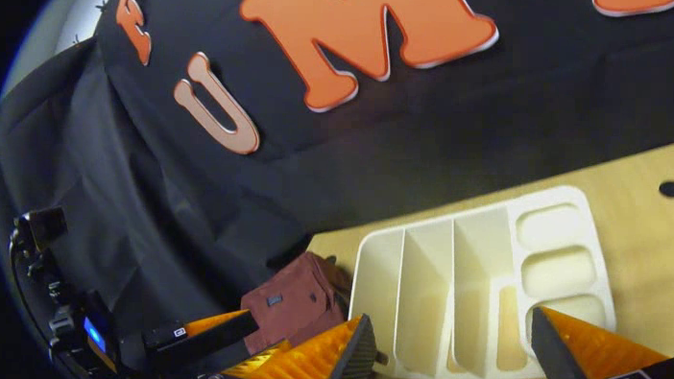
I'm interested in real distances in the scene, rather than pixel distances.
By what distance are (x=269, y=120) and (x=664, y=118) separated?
2.598 feet

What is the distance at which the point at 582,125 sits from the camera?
39.6 centimetres

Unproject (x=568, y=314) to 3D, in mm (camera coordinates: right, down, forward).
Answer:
(224, 151, 224)

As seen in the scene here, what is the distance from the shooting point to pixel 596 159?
44.6 centimetres

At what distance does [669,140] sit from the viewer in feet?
1.09

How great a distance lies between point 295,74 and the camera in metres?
0.51

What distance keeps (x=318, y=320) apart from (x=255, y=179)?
45.8cm

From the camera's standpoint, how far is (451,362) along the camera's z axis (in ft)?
1.25

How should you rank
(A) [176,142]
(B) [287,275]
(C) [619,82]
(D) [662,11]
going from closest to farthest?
(D) [662,11], (C) [619,82], (B) [287,275], (A) [176,142]

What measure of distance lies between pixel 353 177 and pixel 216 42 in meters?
0.45

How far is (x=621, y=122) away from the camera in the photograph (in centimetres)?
35.4

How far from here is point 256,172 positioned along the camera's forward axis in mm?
800

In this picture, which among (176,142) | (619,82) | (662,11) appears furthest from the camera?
(176,142)

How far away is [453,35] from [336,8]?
0.597 feet

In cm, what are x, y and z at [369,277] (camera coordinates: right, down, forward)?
(4.6, 16.0, 47.7)

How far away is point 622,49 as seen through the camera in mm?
256

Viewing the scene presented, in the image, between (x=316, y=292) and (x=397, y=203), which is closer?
(x=316, y=292)

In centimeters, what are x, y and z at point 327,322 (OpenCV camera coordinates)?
(-3.3, 27.4, 52.2)

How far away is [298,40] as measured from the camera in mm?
457

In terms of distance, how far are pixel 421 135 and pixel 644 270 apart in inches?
18.58

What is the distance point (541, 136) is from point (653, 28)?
0.31m

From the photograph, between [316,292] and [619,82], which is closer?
[619,82]

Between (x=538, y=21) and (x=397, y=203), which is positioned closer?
(x=538, y=21)
